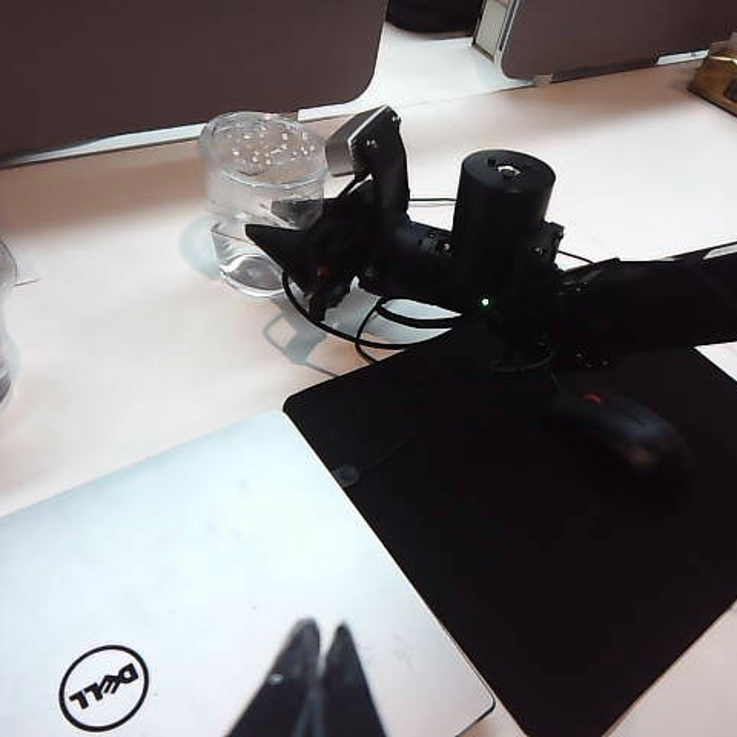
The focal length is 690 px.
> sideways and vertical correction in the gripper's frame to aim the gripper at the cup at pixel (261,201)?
It's 8.7 cm left and 5.5 cm down.
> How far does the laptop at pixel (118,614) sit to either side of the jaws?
About 13.4 cm left, I think.
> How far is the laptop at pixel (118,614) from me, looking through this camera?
Around 36.3 cm.
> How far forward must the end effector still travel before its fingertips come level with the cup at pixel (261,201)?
Close to 42.2 cm.
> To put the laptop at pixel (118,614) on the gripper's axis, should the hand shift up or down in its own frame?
Shift down.
